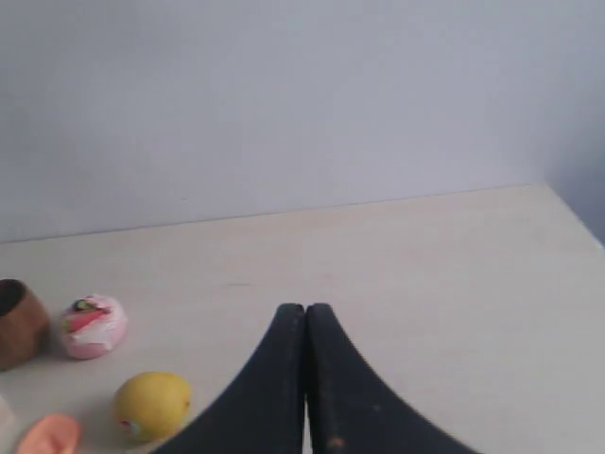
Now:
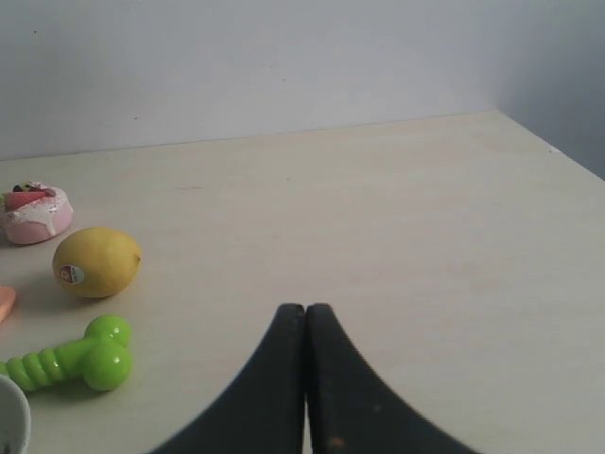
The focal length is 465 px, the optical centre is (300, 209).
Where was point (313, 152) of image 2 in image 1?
[350, 241]
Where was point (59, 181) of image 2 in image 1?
[110, 271]
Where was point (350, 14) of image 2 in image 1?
[391, 109]
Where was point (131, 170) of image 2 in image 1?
[176, 259]
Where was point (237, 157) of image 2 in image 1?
[276, 244]
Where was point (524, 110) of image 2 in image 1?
[567, 186]
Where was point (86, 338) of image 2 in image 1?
out of view
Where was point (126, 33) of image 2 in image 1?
[171, 133]
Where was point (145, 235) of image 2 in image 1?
[191, 353]
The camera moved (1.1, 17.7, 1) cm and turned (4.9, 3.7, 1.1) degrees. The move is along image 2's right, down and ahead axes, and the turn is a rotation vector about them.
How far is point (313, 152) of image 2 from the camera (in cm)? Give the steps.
Match in image 1: (350, 241)
Lens distortion: small
Without the rotation = (350, 241) rotated by (-4.9, -3.7, -1.1) degrees = (321, 280)
Shift in y = 280 - 152 = 128 px
Pixels from centre = 280 - 209 = 71 px
Depth = (focal length · move down - pixels from centre · move ahead) / shift = (465 · 17.7 - 71 · 1) / 128 = (8230.5 - 71) / 128 = 8159.5 / 128 = 63.7 cm
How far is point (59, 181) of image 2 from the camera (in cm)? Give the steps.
Match in image 1: (110, 271)
Lens distortion: small
Without the rotation = (110, 271) rotated by (-4.9, -3.7, -1.1) degrees = (72, 319)
Shift in y = 319 - 181 = 138 px
Pixels from centre = 319 - 209 = 110 px
Depth = (focal length · move down - pixels from centre · move ahead) / shift = (465 · 17.7 - 110 · 1) / 138 = (8230.5 - 110) / 138 = 8120.5 / 138 = 58.8 cm
